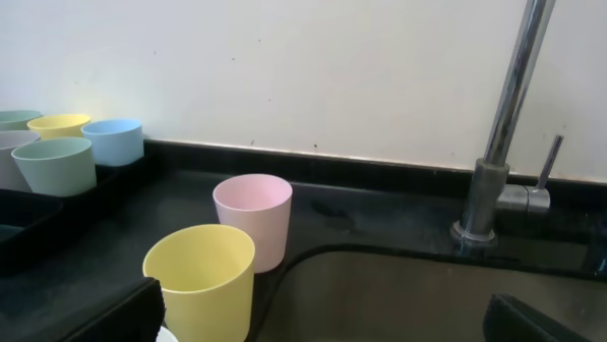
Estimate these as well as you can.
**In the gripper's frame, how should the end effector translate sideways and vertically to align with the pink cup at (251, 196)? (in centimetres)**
Left 8.2 centimetres and down 10.4 centimetres.

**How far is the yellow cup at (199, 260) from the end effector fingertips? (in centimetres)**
20.5 centimetres.

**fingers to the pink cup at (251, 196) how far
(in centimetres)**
27.4 centimetres.

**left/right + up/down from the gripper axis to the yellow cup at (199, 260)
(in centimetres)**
Left 10.5 centimetres and down 10.6 centimetres.

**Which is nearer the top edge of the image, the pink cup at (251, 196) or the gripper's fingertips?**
The pink cup at (251, 196).

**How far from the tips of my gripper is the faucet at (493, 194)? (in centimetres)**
34.9 centimetres.

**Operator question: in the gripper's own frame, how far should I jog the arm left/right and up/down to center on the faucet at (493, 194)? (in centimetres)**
Right 19.1 centimetres and down 11.4 centimetres.

